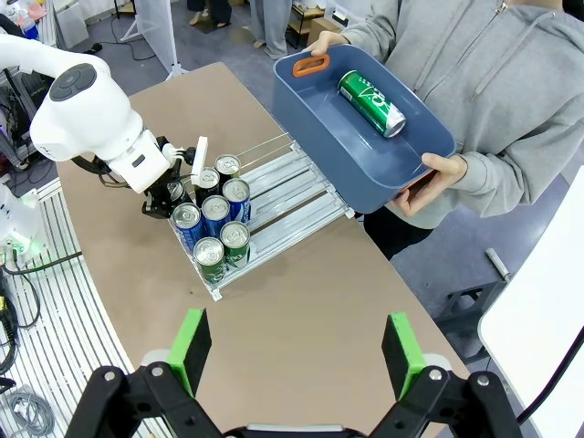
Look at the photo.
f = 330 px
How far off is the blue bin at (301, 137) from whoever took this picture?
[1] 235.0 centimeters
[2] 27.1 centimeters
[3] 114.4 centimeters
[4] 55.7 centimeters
4
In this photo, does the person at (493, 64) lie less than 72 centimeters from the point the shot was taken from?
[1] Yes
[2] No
1
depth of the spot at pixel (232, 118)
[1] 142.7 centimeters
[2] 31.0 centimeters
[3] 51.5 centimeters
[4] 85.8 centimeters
4
